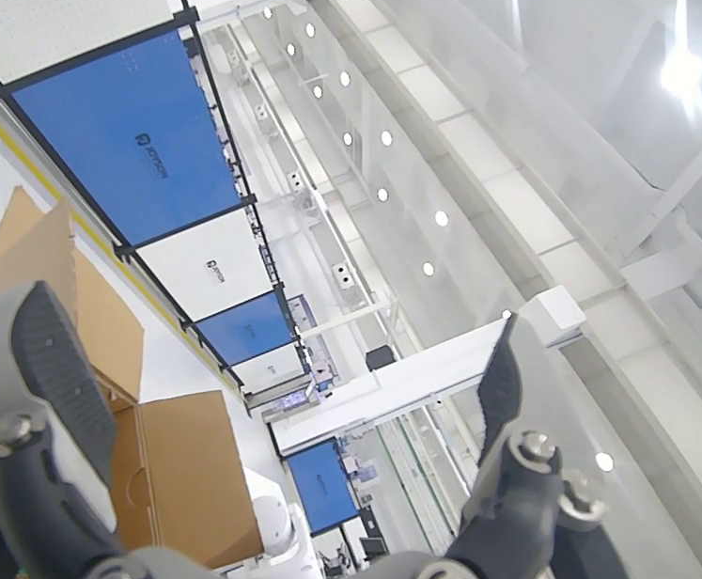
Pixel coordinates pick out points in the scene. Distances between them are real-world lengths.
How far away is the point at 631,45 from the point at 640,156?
128.9 cm

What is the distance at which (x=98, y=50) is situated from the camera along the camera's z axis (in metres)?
2.105

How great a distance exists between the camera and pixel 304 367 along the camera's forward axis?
6.460 m

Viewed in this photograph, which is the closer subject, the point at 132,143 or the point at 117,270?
the point at 132,143

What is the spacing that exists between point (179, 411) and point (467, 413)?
756.1 cm

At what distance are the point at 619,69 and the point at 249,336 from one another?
5142 millimetres

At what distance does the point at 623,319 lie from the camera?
6655 mm

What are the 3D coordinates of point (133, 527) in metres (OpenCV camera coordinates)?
(-0.255, 0.285, 0.492)

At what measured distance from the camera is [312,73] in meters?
8.761

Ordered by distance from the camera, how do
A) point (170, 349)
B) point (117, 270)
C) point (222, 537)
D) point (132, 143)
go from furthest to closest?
point (170, 349) > point (117, 270) > point (132, 143) > point (222, 537)

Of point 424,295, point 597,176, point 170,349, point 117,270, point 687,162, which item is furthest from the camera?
point 424,295

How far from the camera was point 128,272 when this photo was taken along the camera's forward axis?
337.7cm

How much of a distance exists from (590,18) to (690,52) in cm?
115.2

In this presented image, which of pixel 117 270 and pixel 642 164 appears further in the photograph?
pixel 642 164

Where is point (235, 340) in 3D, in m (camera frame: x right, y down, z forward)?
(-1.355, 0.610, 5.211)

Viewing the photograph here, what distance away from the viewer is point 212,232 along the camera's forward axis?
3585 millimetres

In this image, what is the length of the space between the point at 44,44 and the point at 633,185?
6308mm

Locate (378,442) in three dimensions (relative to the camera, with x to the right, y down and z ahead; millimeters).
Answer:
(460, 2574, 7663)

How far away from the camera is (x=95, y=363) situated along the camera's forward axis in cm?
48.3

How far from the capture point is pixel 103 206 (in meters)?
2.894

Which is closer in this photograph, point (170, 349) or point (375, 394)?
point (170, 349)

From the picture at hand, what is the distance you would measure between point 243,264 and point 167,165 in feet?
4.535

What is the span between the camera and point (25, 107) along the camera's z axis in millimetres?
2147
